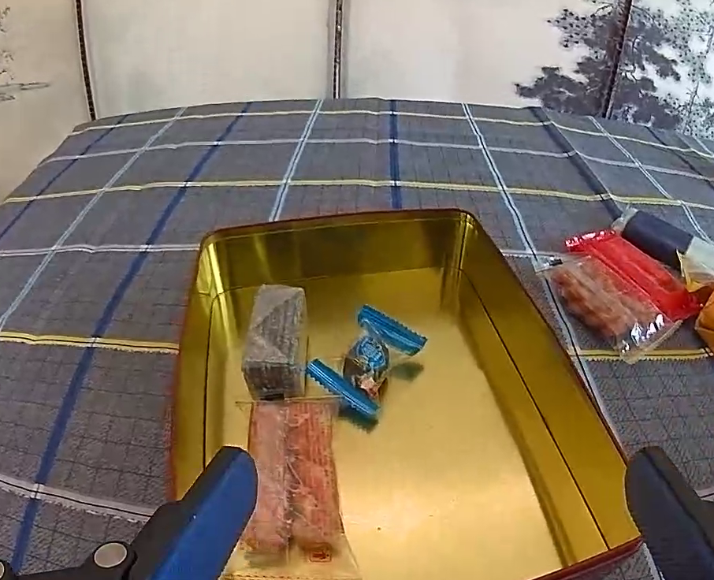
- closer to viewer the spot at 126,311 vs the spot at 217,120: spot at 126,311
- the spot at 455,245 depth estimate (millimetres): 323
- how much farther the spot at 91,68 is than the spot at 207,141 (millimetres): 218
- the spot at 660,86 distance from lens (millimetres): 742
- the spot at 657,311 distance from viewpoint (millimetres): 272
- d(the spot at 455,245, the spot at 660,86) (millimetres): 752
